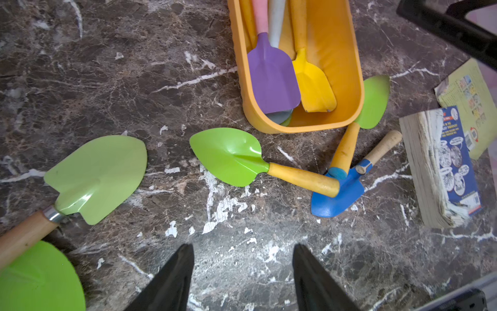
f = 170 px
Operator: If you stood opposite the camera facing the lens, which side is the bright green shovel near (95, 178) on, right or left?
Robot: Right.
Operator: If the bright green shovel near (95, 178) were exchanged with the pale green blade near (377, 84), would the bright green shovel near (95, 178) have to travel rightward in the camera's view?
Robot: Yes.
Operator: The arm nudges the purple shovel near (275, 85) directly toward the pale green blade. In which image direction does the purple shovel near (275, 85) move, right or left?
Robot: Right.
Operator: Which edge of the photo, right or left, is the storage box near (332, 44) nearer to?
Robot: Right.
